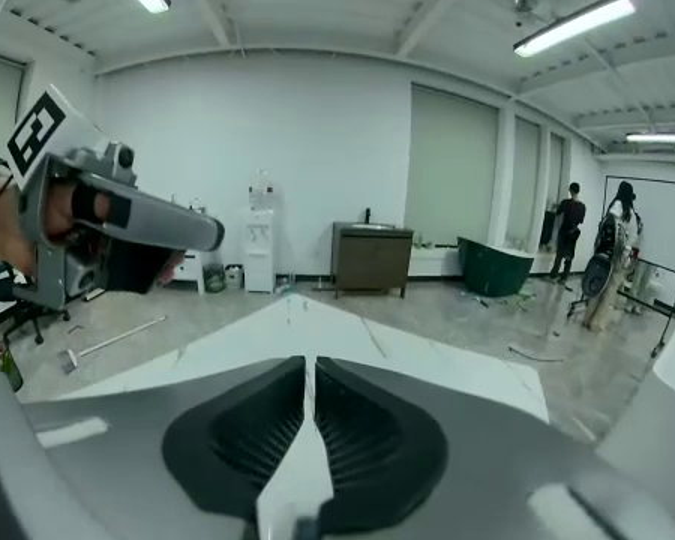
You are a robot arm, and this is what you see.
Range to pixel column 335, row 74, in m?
2.086 m

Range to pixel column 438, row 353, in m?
0.515 m

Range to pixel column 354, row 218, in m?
2.691 m

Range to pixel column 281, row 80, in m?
2.024 m

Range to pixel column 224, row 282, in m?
2.456 m

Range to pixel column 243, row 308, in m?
2.152 m

